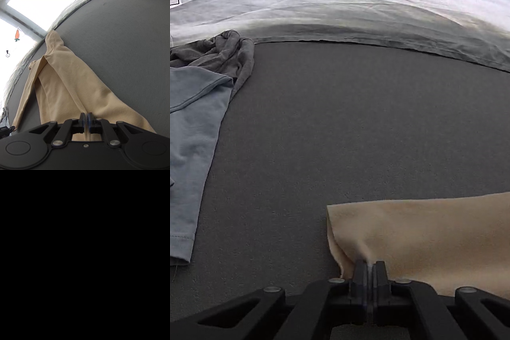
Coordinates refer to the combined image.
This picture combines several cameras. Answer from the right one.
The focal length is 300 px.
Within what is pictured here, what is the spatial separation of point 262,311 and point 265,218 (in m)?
0.137

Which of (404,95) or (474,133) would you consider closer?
(474,133)

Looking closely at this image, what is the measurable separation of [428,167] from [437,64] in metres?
0.207

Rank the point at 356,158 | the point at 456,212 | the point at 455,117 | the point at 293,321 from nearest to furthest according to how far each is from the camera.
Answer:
the point at 293,321 → the point at 456,212 → the point at 356,158 → the point at 455,117

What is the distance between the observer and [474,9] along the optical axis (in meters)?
0.366

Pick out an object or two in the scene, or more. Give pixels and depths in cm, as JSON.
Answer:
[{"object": "desk", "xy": [371, 127], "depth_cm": 28.0}]

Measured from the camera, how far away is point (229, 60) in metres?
0.368

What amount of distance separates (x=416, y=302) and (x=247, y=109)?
27.8 cm

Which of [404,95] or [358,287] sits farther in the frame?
[404,95]

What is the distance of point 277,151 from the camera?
259mm

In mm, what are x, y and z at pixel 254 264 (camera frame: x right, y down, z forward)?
(-58, 62, 185)

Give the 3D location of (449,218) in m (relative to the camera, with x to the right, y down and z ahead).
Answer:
(0.068, 0.030, 0.173)

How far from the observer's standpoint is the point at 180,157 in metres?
0.243

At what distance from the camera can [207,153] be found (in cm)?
25.6

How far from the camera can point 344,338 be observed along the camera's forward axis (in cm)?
15.0

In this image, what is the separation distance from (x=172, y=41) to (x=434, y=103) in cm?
43.3

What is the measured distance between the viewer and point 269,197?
22.4cm

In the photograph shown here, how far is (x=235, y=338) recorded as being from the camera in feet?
0.205
